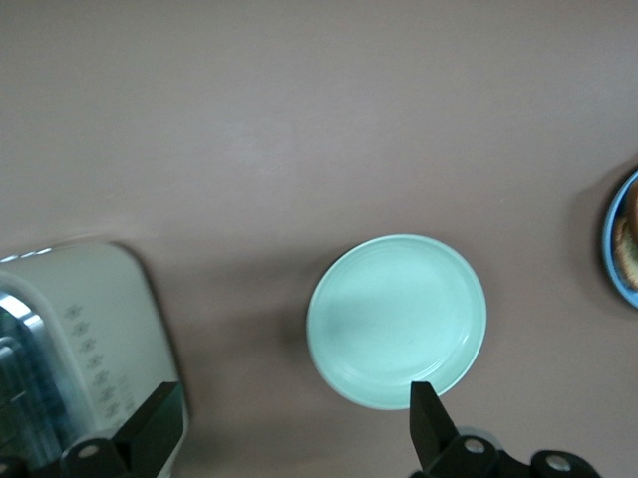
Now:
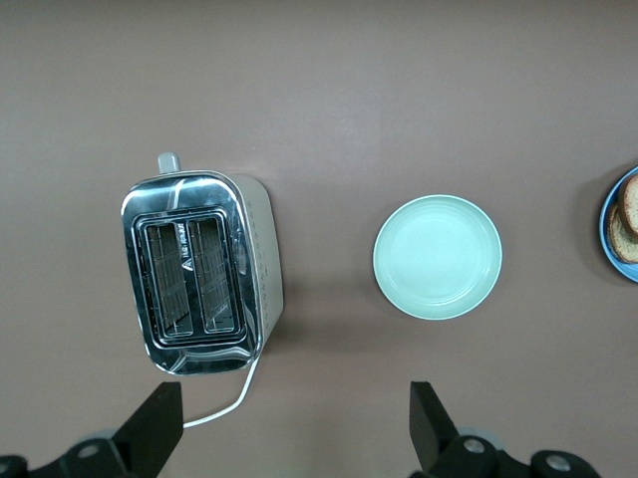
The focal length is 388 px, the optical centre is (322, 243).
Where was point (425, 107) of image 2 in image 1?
[354, 110]
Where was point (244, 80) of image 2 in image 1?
[78, 94]
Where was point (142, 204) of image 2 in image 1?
out of view
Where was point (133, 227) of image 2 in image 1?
out of view
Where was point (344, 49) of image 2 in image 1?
[225, 36]
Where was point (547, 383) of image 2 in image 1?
hidden
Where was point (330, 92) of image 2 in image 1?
[213, 101]
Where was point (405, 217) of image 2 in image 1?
[346, 270]
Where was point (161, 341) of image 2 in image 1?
out of view
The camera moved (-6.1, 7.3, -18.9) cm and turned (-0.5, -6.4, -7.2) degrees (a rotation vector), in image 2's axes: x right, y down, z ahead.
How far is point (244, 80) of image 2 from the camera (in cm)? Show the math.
Match in image 1: (78, 94)
Lens distortion: small
With the camera's turn undone = (78, 94) rotated by (0.5, 6.4, 7.2) degrees = (153, 74)
Shift in x = 153 - 244 = -91 px
Pixels from centre = 153 - 322 = -169 px
Depth = (focal length × move right - pixels from centre × move ahead) / shift = (388 × (-6.1) - (-169) × (-18.9)) / (-91) = (-2366.8 - 3194.1) / (-91) = -5560.9 / (-91) = 61.1 cm
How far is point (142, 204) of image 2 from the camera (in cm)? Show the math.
Match in image 1: out of view, so can't triangulate
Depth ≈ 44.7 cm
